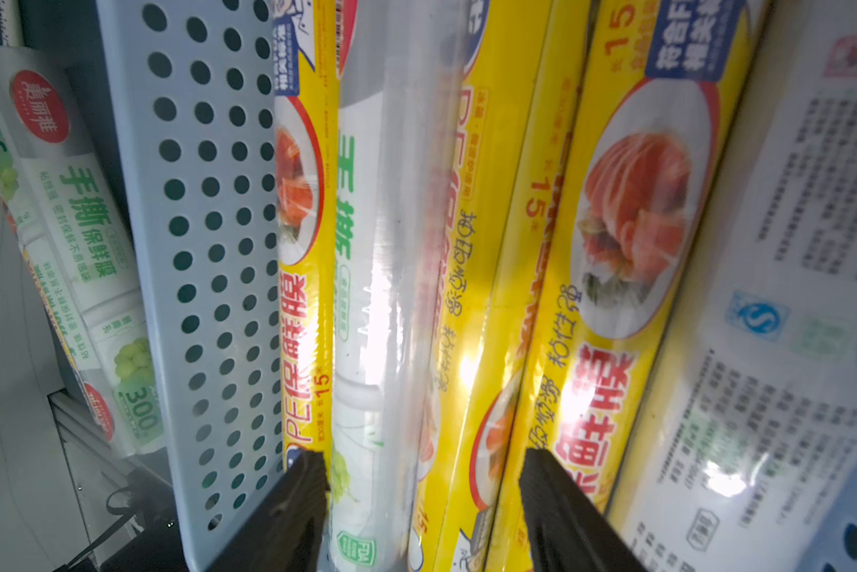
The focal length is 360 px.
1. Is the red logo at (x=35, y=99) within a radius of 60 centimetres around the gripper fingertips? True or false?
True.
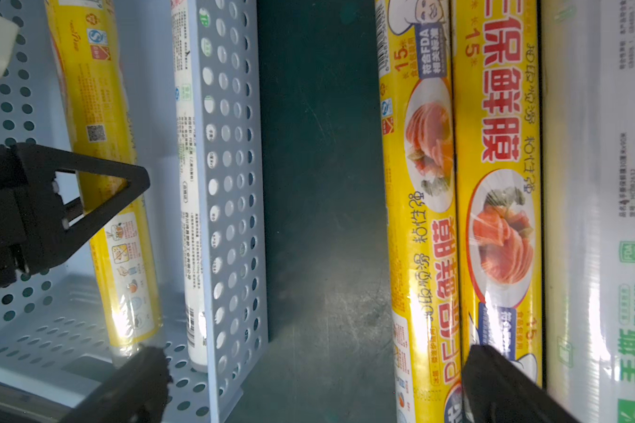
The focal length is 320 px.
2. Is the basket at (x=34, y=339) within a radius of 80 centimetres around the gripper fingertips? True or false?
True.
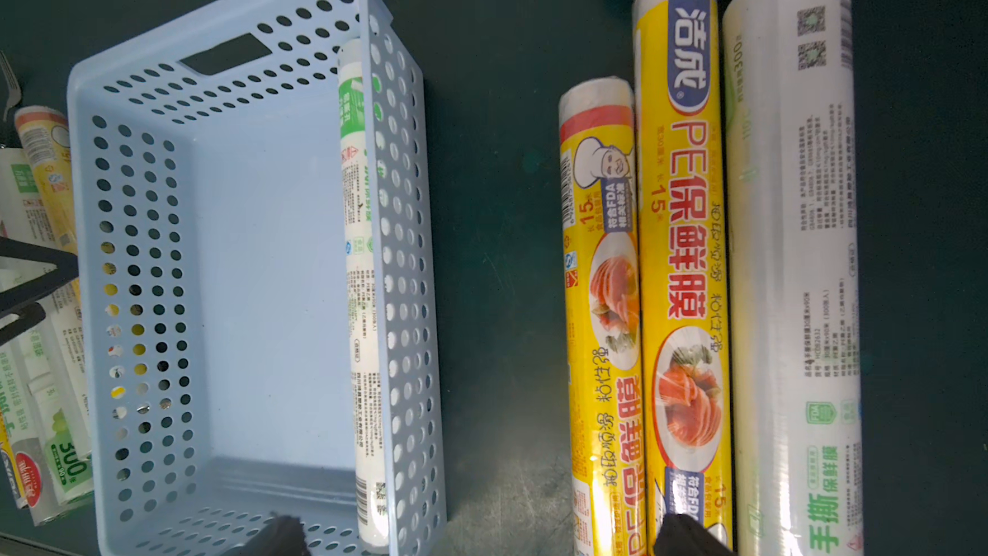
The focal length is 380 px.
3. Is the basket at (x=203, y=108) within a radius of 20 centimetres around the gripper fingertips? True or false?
False.
